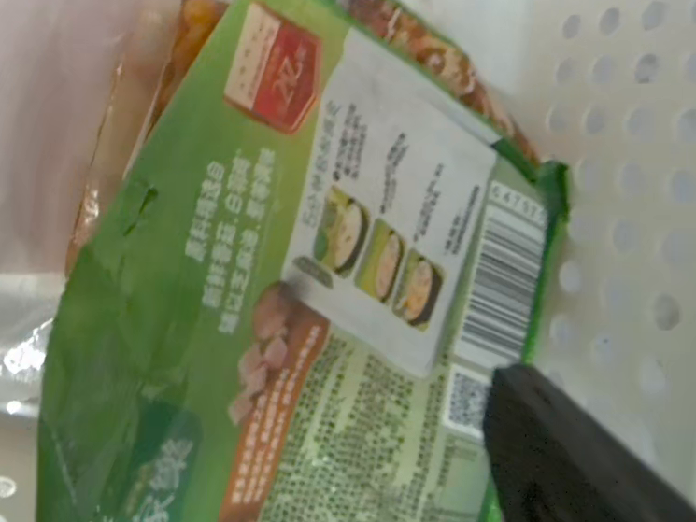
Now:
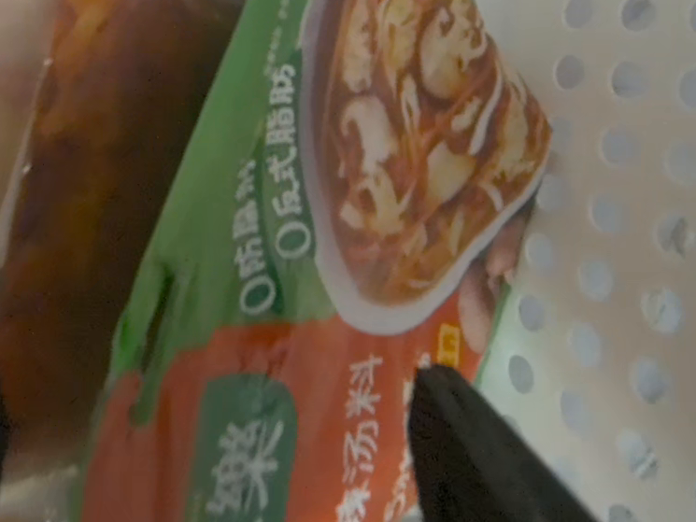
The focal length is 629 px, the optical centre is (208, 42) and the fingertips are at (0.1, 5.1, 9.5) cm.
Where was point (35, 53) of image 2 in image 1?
[162, 53]
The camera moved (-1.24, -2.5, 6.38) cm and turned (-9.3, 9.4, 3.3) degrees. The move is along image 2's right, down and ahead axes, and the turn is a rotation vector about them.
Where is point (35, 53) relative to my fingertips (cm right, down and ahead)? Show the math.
In image 1: (162, 53)
Lens distortion: small
Without the rotation = (162, 53) rotated by (9.3, -9.4, -3.3) degrees = (53, -45)
Shift in y = -45 - 53 = -98 px
Pixels from centre = -45 - 42 = -87 px
Depth = (focal length · move down - pixels from centre · move ahead) / shift = (629 · (-2.5) - (-87) · 6.38) / (-98) = (-1572.5 - (-555.06)) / (-98) = -1017.44 / (-98) = 10.4 cm
Right of the camera = (x - centre x) · depth / focal length = (35 - 208) · 10.4 / 629 = -2.9 cm
Down from the camera = (y - centre y) · depth / focal length = (53 - 42) · 10.4 / 629 = 0.2 cm
From the fingertips = (right, down, depth) - fingertips = (-2.9, 0.2, 10.4) - (0.1, 5.1, 9.5) = (-3.0, -4.9, 0.9) cm
Would the fingertips close on that exact spot? no
